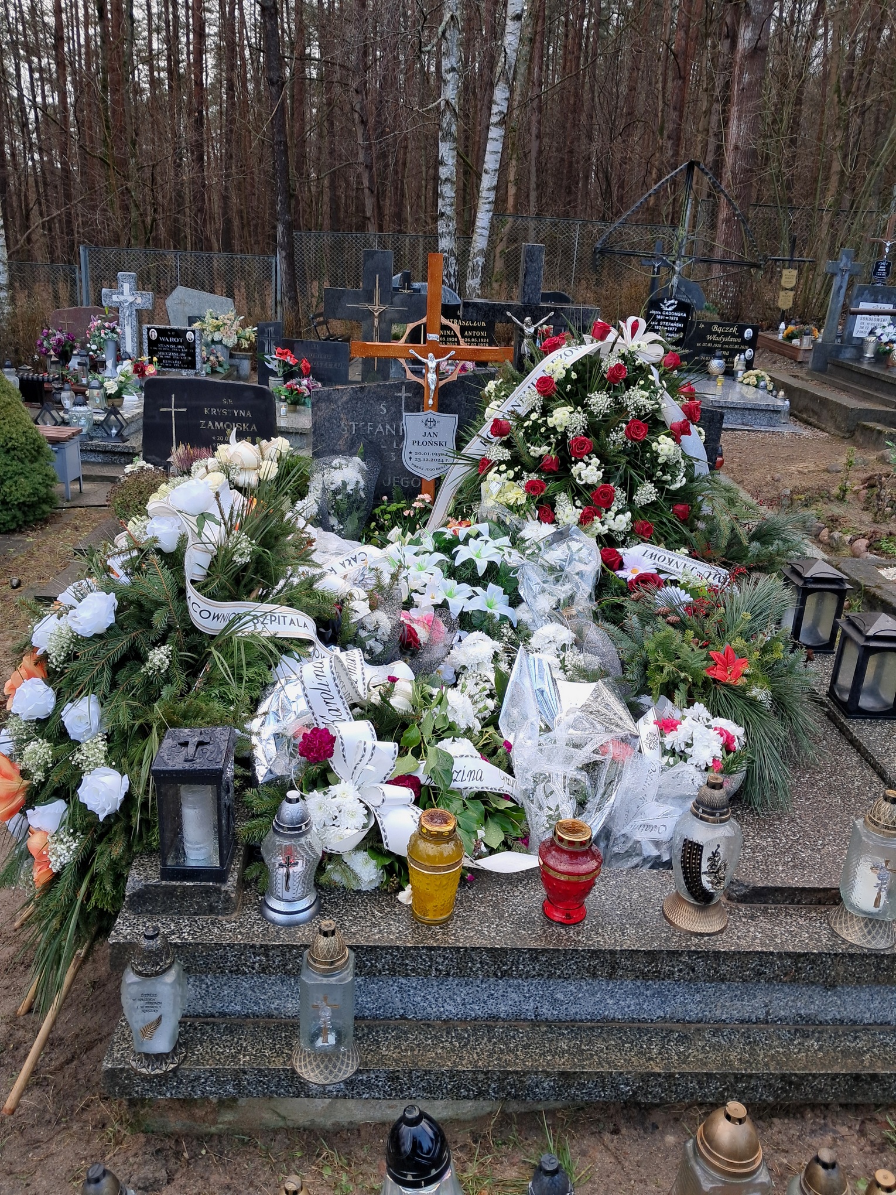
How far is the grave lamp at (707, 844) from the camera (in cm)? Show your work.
Edges: (717, 773), (691, 932)
Physical span ~ 29.6 cm
Span in pixels = sqrt((717 - 691)**2 + (932 - 773)**2) = 161 px
Focal length ~ 930 px
Depth = focal length * physical span / span in pixels = 930 * 29.6 / 161 = 171.0 cm
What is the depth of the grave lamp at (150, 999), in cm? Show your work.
Edges: (154, 924), (154, 1074)
Physical span ~ 26.9 cm
Span in pixels = 1074 - 924 = 150 px
Depth = focal length * physical span / span in pixels = 930 * 26.9 / 150 = 166.8 cm
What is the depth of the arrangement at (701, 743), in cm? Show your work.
Edges: (660, 738), (744, 738)
Physical span ~ 17.6 cm
Span in pixels = 744 - 660 = 84 px
Depth = focal length * physical span / span in pixels = 930 * 17.6 / 84 = 194.9 cm
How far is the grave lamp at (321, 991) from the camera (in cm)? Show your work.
Edges: (326, 919), (326, 1083)
Physical span ~ 28.6 cm
Span in pixels = 1083 - 919 = 164 px
Depth = focal length * physical span / span in pixels = 930 * 28.6 / 164 = 162.2 cm
